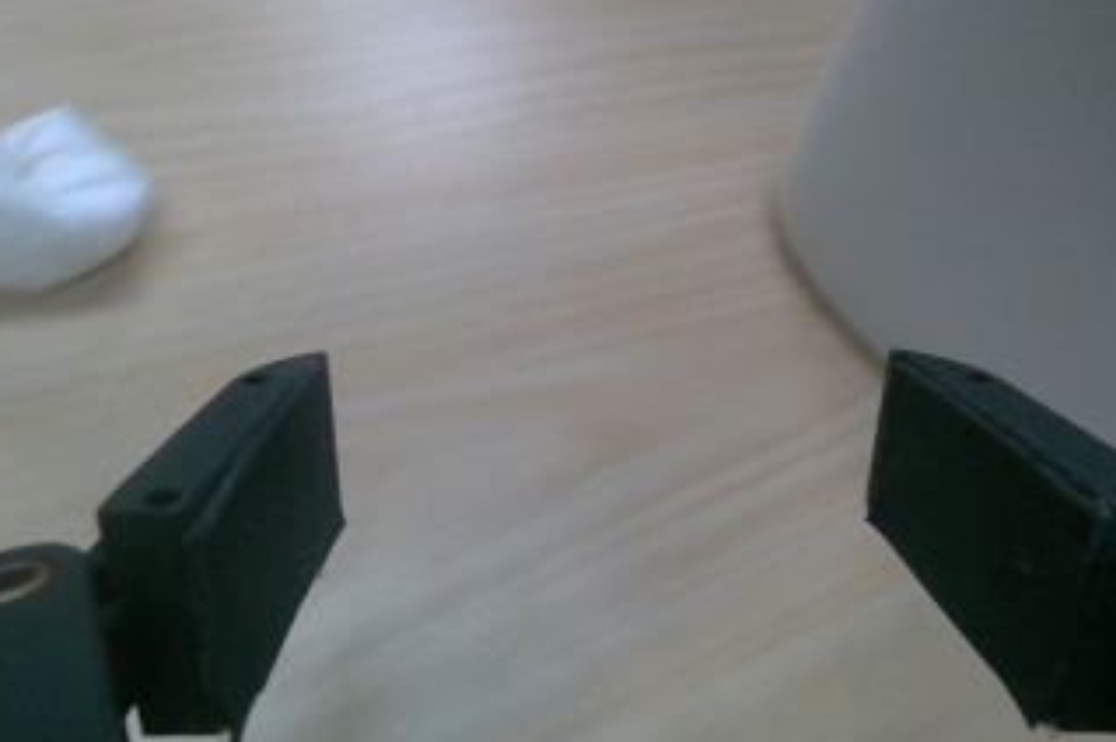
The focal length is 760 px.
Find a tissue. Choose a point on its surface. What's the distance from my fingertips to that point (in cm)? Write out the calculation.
Where the fingertips would meet: at (596, 400), depth: about 11.4 cm
Tissue: at (8, 197), depth: about 14.8 cm
Forward = object depth - fingertip depth = 14.8 - 11.4 = 3.4 cm
Right of the fingertips: about -11.3 cm
Down from the fingertips: about -3.8 cm
Total distance = sqrt(forward^2 + right^2 + down^2) = sqrt(3.4^2 + (-11.3)^2 + (-3.8)^2) = 12.4 cm
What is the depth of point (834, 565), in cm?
16.5
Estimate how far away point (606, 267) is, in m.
0.203
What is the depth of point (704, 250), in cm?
21.3
